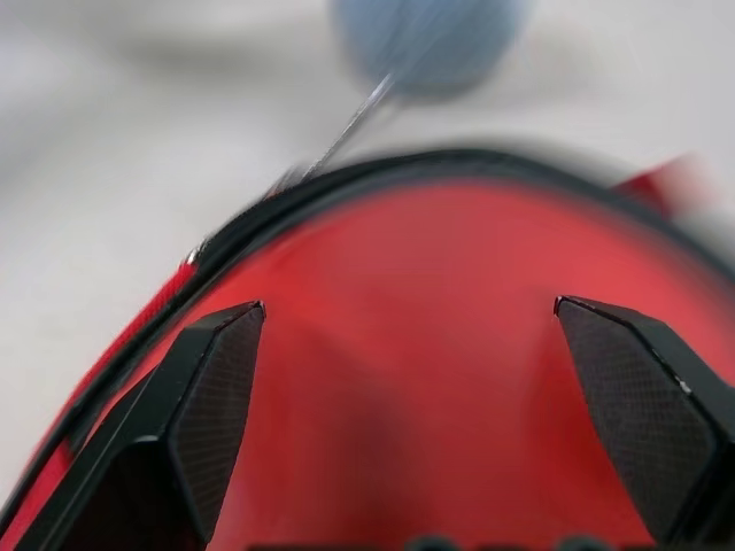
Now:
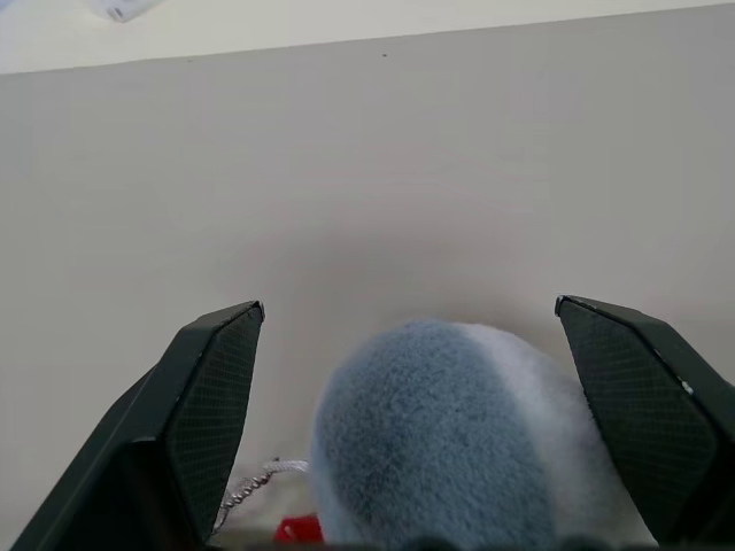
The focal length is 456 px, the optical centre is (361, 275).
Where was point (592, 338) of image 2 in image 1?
on the gripper
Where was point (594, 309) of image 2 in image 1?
on the gripper
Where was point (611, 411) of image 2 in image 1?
on the gripper
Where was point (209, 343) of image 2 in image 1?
on the gripper
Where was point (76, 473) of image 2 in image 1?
on the gripper
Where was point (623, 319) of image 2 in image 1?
on the gripper
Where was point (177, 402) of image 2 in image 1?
on the gripper
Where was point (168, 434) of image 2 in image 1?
on the gripper
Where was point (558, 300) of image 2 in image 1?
on the gripper
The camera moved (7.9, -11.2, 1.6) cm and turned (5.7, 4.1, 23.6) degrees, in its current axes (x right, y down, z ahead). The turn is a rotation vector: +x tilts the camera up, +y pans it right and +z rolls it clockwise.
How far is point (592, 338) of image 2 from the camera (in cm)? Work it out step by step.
Match in image 1: it moves with the camera, so can't triangulate
Depth by eye ≈ 8.7 cm
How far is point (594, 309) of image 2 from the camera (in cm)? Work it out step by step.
Match in image 1: it moves with the camera, so can't triangulate
Depth by eye ≈ 8.8 cm
